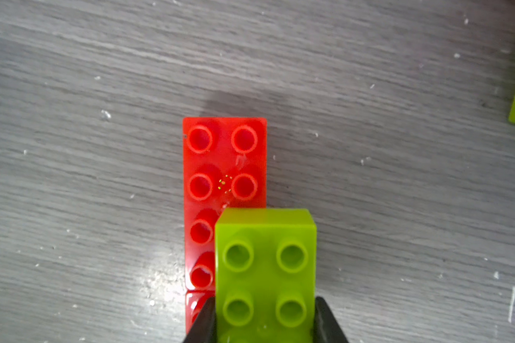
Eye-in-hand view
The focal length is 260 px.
I'd like the distance from the camera to the lime lego brick located at (265, 281).
Answer: approx. 0.078 metres
what correction lines the end effector up with the lime lego brick located at (265, 281)? horizontal and vertical
Answer: 0.001 metres left; 0.023 metres up
